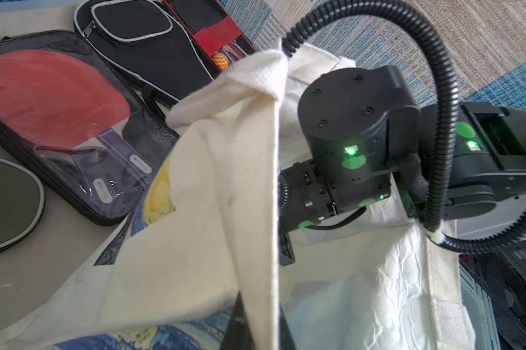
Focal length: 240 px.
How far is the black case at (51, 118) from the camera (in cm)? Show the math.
Actual size ≈ 19.0 cm
Opposite edges: (18, 160), (101, 56)
Apparent size = √((101 - 18)² + (160 - 56)²) = 133 px
Depth = focal length · actual size / apparent size = 240 · 19.0 / 133 = 34.3 cm
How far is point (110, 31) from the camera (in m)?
0.40
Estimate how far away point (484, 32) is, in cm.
48.1
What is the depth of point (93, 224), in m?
0.30
